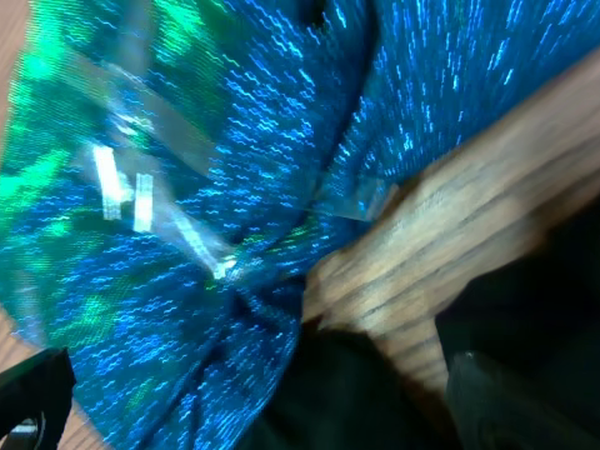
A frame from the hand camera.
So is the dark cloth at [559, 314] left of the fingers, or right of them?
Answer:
Right, that's it.
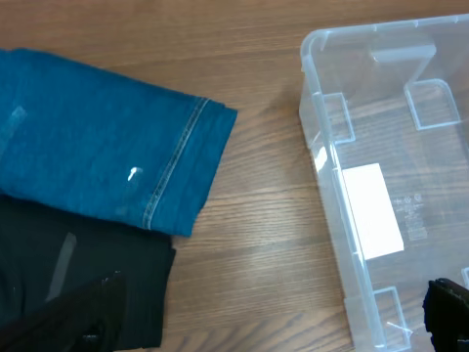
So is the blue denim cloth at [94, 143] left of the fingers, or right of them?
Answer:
Left, that's it.
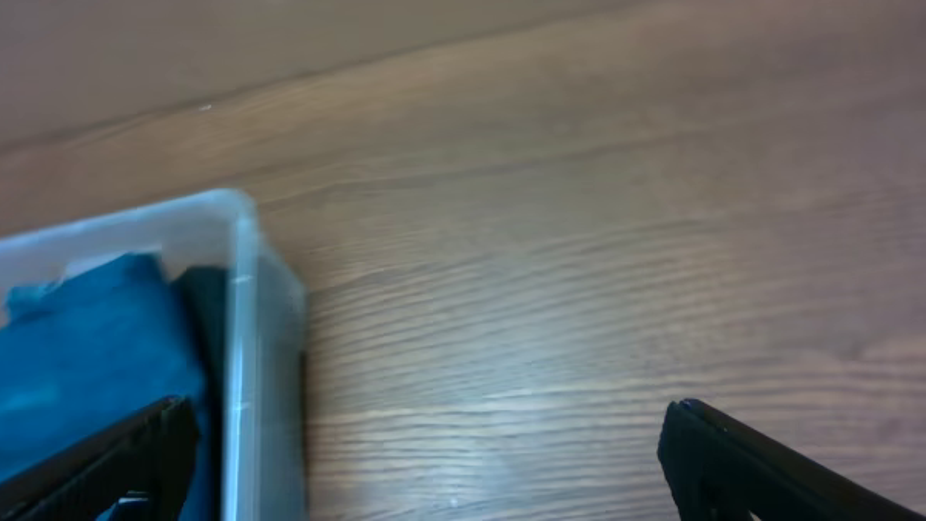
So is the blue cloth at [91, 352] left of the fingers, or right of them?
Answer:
Left, that's it.
